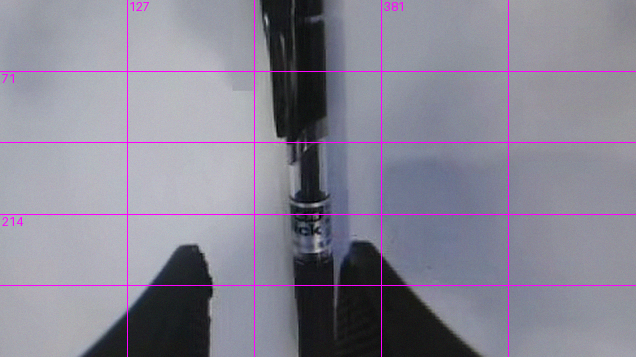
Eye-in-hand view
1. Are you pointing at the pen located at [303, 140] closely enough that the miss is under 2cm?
yep
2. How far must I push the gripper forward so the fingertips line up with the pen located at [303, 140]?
Around 5.1cm forward.
